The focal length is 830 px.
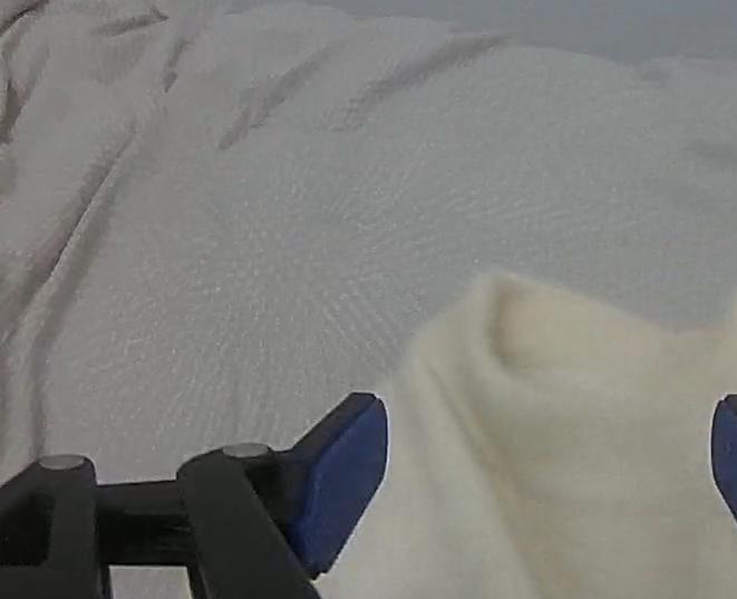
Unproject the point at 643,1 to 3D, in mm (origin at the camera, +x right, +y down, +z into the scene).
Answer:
(298, -330, 845)

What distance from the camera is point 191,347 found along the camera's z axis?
0.375 metres

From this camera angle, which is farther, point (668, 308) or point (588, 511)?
point (668, 308)

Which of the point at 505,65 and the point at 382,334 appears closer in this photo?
the point at 382,334

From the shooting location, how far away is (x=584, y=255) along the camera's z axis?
1.336 ft

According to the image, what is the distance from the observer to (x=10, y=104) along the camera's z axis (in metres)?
0.491

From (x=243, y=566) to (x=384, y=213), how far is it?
0.370 meters

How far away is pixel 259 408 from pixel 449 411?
8.2 cm

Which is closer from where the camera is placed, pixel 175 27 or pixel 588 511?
pixel 588 511

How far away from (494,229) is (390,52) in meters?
0.206

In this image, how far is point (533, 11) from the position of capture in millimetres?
911

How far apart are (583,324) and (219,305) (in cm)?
16.9

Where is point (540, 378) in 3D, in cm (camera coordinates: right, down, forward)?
(6.7, 3.1, 32.2)

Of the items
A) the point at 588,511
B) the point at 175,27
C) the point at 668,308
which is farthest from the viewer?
the point at 175,27

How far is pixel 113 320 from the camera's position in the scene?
38.8 centimetres

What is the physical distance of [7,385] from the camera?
14.03 inches

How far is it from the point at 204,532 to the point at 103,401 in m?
0.285

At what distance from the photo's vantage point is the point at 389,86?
542 mm

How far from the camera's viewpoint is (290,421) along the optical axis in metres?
0.341

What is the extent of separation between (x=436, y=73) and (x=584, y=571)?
1.230 feet

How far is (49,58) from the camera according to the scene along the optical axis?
53.5 cm

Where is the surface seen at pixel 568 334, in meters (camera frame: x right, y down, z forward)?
(0.083, 0.015, 0.344)

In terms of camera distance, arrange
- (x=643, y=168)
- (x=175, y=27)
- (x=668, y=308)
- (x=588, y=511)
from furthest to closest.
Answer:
1. (x=175, y=27)
2. (x=643, y=168)
3. (x=668, y=308)
4. (x=588, y=511)
